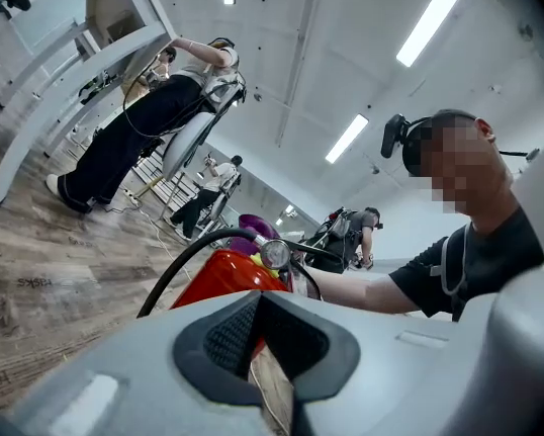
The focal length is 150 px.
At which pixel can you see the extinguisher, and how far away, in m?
[219,275], 0.151 m

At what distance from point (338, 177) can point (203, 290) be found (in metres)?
4.033

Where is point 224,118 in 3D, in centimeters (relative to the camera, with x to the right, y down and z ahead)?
(-139.6, -305.8, 407.0)

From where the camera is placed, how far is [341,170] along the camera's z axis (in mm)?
3402

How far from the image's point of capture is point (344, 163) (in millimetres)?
3183

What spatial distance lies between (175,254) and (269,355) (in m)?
1.073

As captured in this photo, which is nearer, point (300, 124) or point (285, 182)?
point (300, 124)

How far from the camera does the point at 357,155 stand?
280.2 centimetres

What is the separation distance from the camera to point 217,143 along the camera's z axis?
4002mm

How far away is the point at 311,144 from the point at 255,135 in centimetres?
182.1

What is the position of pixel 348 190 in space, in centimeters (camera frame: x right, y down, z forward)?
(196.1, -69.2, 372.5)

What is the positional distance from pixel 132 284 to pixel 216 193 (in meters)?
1.753

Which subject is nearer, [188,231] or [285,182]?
[188,231]

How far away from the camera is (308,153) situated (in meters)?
3.667

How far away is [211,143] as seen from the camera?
12.970 feet

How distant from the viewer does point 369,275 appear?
83.63 inches

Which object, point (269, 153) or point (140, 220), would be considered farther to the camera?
point (269, 153)

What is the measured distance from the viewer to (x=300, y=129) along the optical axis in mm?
3255
